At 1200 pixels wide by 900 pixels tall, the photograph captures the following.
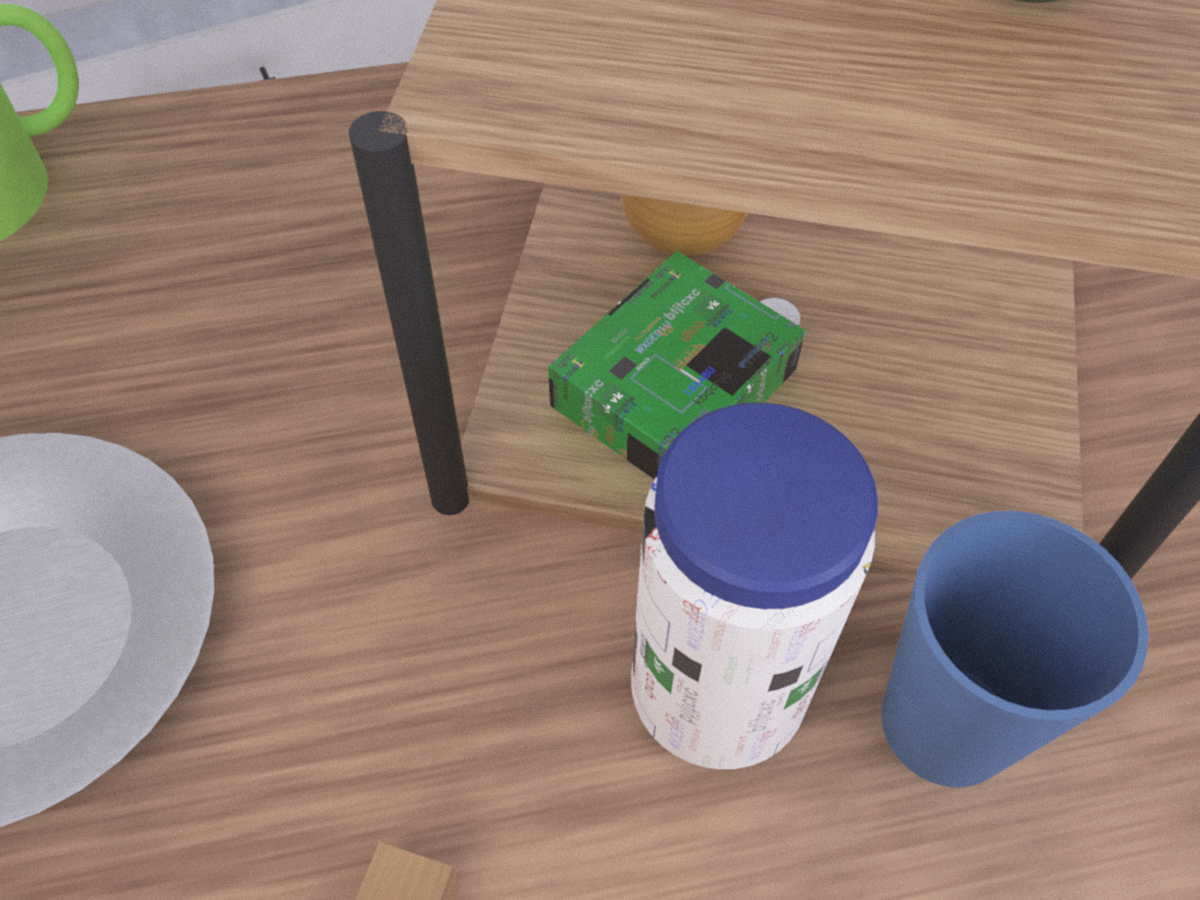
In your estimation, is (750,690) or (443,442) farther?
(443,442)

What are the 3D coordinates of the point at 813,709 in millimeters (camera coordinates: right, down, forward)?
(83, 101, 446)

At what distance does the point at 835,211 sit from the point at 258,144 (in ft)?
1.32

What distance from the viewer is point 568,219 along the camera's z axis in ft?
1.89

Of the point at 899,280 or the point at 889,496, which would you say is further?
the point at 899,280

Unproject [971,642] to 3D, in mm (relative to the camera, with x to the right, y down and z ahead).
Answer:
(141, 73, 436)

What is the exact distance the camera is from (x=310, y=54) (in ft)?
4.96

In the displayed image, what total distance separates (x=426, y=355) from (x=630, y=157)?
0.12 metres

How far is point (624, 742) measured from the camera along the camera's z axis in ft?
1.44

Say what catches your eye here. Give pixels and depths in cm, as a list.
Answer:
- jar [746, 578]: 30.9 cm

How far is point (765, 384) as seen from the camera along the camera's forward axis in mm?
497

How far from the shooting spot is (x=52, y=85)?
1397mm

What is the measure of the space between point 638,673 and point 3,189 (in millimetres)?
401

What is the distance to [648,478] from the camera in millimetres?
491

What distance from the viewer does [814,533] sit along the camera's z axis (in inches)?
12.49

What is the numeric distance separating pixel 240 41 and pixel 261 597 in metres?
1.19

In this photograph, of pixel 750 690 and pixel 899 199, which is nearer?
pixel 899 199

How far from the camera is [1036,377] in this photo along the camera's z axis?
522 millimetres
